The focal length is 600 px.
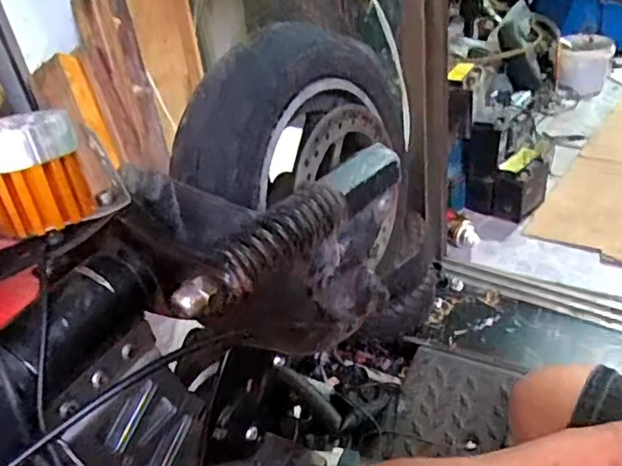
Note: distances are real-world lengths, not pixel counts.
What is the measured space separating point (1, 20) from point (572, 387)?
3.739ft

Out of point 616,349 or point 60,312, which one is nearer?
point 60,312

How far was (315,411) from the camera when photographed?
3.271 feet

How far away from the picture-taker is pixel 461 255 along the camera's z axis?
1.32m

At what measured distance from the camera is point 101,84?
1.21m

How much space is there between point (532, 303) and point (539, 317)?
0.04 meters

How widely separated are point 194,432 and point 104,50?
1.00 metres

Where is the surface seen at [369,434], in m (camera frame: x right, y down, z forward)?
(0.100, 0.338, 0.977)

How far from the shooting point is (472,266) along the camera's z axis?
129.0 centimetres

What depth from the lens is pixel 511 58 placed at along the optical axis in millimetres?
1982

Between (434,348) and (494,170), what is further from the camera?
(494,170)

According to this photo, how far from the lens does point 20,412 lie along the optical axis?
0.28m

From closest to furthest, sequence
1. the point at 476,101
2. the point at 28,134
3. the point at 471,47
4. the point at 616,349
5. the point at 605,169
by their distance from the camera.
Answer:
the point at 28,134
the point at 616,349
the point at 476,101
the point at 605,169
the point at 471,47

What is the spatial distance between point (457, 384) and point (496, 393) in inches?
2.71

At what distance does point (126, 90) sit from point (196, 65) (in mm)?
175

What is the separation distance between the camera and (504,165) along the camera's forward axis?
140.6cm

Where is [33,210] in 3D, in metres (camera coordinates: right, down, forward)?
(-0.132, -0.010, 0.302)

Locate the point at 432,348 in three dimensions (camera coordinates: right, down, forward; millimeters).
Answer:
(228, 217, 1095)

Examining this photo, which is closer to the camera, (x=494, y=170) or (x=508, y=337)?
(x=508, y=337)

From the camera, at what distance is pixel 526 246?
4.351ft

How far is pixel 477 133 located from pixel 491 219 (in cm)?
20.5

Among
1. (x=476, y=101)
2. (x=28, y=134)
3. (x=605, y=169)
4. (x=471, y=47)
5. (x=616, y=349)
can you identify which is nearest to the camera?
(x=28, y=134)

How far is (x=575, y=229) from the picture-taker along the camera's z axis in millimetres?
1341
